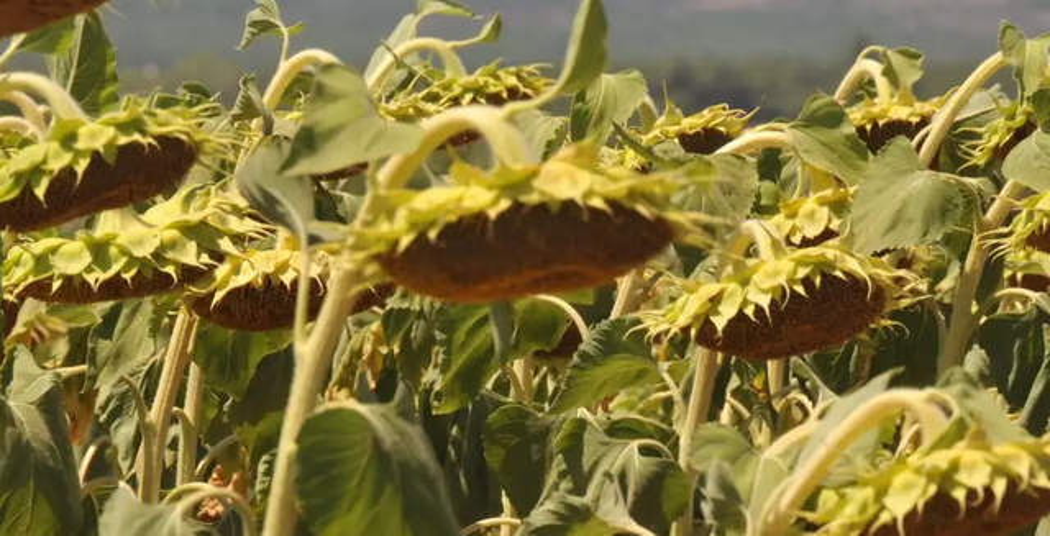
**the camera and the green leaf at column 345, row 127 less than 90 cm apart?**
No.

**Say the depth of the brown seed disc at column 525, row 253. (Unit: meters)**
It's 1.597 m away.

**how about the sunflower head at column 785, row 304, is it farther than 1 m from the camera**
Yes.

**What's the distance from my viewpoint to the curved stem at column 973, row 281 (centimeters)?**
It's roughly 302.2 cm from the lens.

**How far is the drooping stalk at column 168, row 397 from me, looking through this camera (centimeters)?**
It's 258.7 cm away.

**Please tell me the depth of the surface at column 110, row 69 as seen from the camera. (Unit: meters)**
2.458 m, roughly.

